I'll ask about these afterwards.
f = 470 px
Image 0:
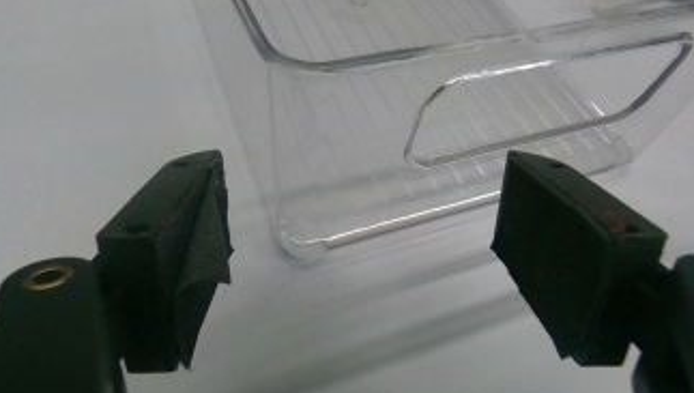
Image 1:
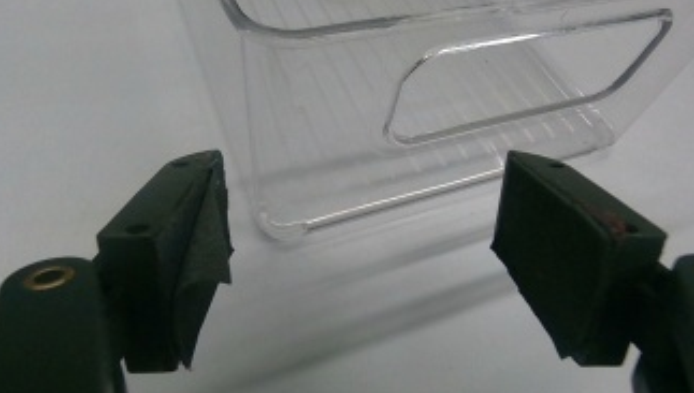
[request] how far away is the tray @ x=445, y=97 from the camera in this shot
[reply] 7.7 inches
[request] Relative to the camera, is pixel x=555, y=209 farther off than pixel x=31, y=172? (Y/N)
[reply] N
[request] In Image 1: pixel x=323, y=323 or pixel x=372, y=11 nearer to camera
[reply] pixel x=323, y=323
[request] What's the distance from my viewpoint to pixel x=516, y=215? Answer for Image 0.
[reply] 4.1 inches
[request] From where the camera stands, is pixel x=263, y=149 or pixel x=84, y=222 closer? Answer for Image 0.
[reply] pixel x=84, y=222
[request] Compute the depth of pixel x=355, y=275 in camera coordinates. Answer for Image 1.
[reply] 5.9 inches
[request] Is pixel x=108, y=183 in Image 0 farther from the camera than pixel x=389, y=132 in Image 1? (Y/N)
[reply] Y
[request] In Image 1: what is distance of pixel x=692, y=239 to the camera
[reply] 7.0 inches
